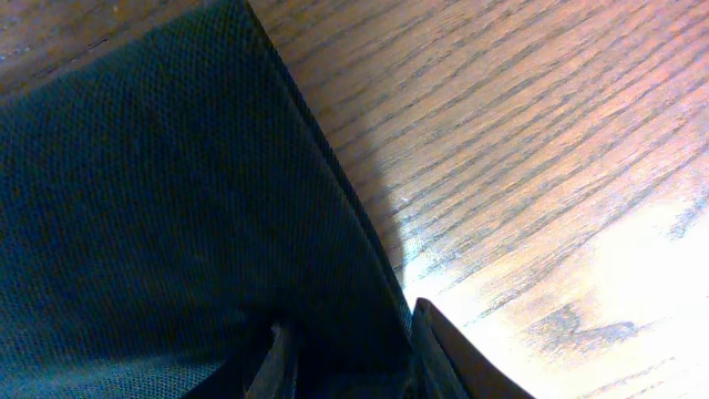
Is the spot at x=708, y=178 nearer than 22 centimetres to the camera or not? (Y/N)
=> Y
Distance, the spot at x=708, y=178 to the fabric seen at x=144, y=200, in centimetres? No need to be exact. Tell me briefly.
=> Around 17 centimetres.
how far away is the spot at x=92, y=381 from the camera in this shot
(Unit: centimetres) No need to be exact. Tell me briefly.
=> 9 centimetres, roughly.
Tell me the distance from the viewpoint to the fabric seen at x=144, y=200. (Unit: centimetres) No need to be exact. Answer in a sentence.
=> The depth is 8 centimetres.
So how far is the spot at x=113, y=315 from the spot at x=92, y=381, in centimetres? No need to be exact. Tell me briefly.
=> Straight line: 2 centimetres.
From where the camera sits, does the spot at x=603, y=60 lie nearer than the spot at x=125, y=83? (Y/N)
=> N
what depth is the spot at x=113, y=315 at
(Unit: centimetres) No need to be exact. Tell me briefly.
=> Maybe 8 centimetres.
